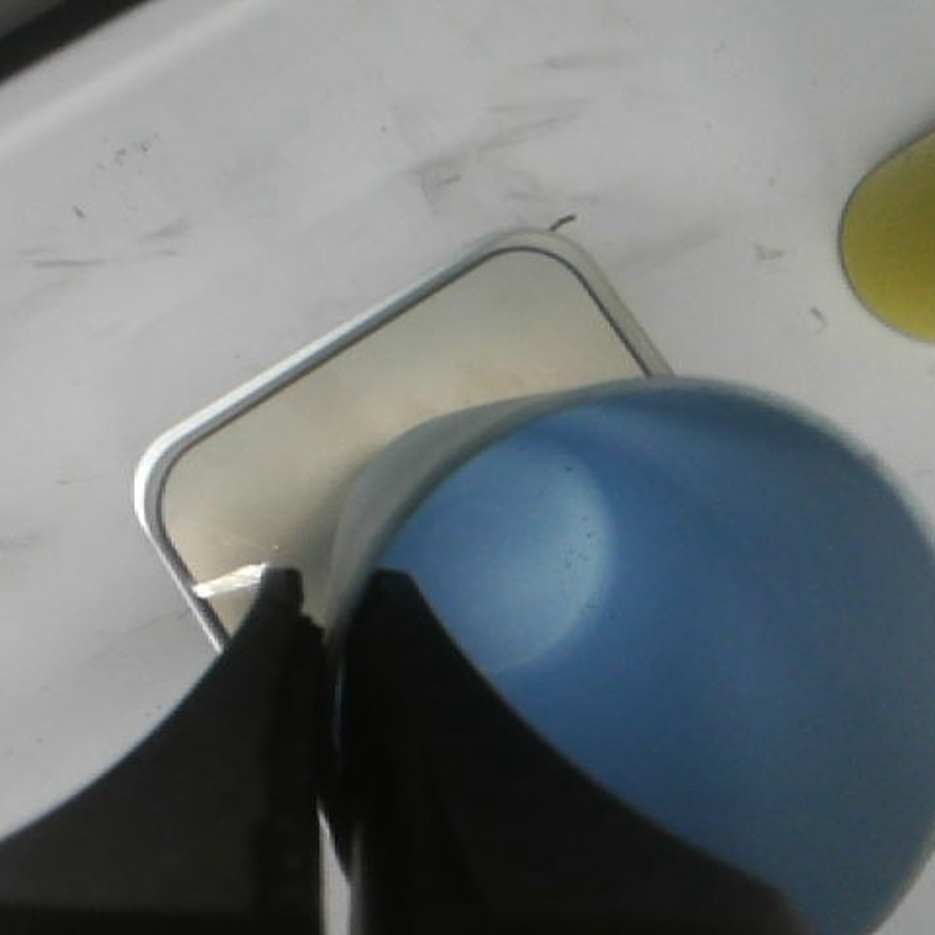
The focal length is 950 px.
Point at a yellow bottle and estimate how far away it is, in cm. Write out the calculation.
Position in the image: (900, 238)
Opposite edges: (901, 150), (901, 330)
Span in pixels = 330 - 150 = 180 px
True span ~ 5.4 cm
Distance from the camera = focal length * true span / span in pixels = 950 * 5.4 / 180 = 28.5 cm
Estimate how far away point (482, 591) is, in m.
0.195
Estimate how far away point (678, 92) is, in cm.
31.2
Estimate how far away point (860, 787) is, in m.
0.147
